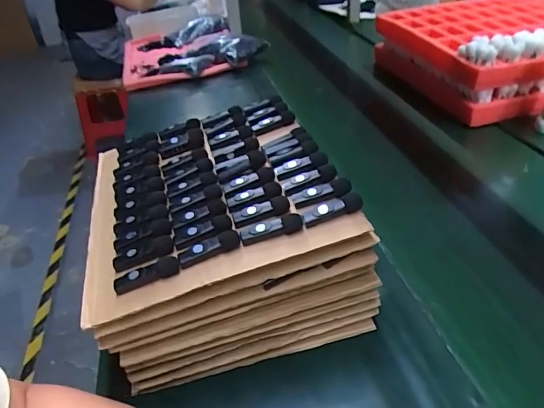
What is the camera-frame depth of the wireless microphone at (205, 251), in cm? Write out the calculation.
Edge pixels: (178, 260), (239, 237)
Actual size parallel to the image plane ≈ 6.7 cm
Size in the image = √((239 − 178)² + (260 − 237)²) = 65 px
Focal length ≈ 420 px
Depth = focal length × actual size ÷ size in the image = 420 × 6.7 ÷ 65 = 43.3 cm
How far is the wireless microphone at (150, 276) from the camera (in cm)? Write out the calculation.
Edge pixels: (113, 286), (179, 262)
Actual size parallel to the image plane ≈ 7.0 cm
Size in the image = √((179 − 113)² + (286 − 262)²) = 70 px
Depth = focal length × actual size ÷ size in the image = 420 × 7.0 ÷ 70 = 42.0 cm
